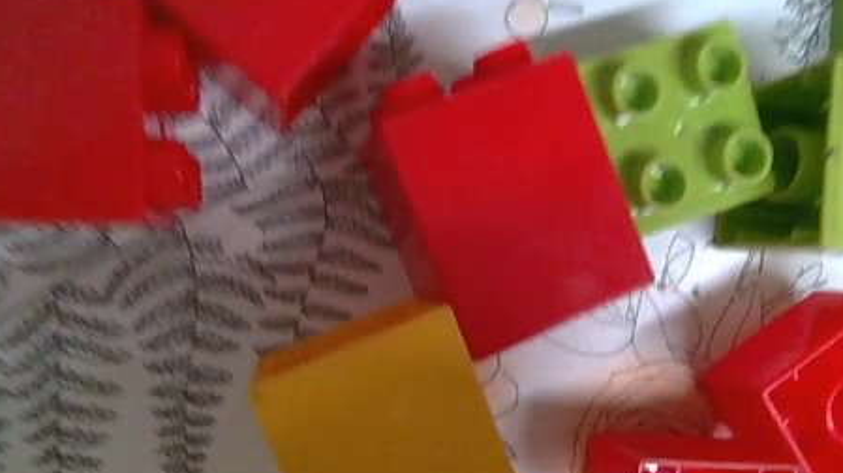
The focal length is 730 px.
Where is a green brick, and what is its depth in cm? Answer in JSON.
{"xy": [673, 102], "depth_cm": 12.6}
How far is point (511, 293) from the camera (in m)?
0.11
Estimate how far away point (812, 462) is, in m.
0.13
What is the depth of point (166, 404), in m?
0.13
